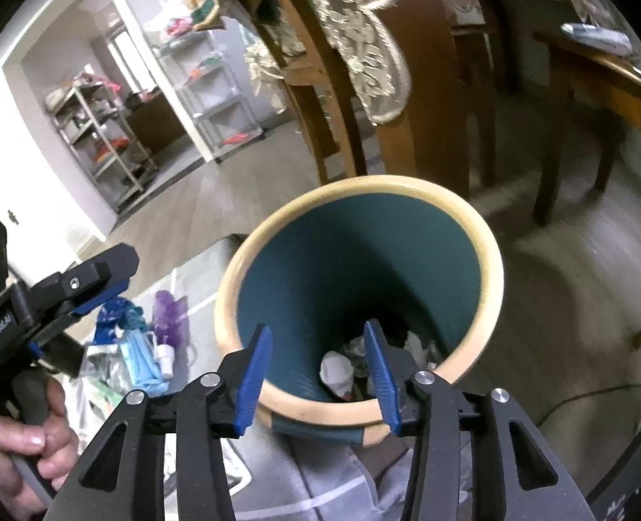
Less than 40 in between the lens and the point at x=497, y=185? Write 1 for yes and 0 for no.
1
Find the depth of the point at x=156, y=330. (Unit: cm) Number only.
25.8
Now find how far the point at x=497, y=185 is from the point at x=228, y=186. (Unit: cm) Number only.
106.0
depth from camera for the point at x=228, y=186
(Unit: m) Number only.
1.124
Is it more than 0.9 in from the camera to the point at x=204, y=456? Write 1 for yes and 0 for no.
1
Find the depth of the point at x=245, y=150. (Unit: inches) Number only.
55.2
